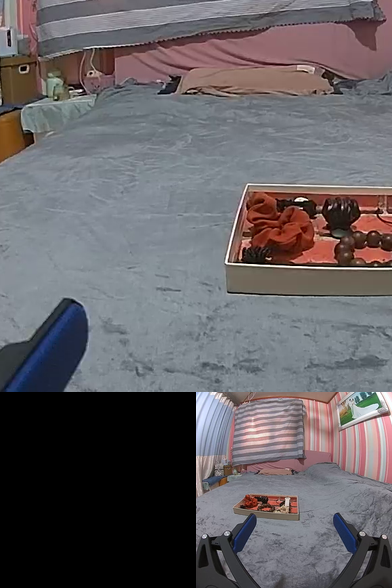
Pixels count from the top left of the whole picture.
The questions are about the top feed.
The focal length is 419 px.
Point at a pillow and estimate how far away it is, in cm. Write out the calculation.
Location: (254, 82)
Endpoints: (179, 80), (327, 80)
Size in pixels = 327 - 179 = 148 px
True size: about 67.1 cm
Depth = focal length * true size / size in pixels = 419 * 67.1 / 148 = 190.0 cm
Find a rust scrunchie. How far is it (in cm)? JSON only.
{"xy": [280, 231], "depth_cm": 49.2}
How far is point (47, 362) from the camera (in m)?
0.083
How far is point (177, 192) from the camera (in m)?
0.686
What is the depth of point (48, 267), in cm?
44.2
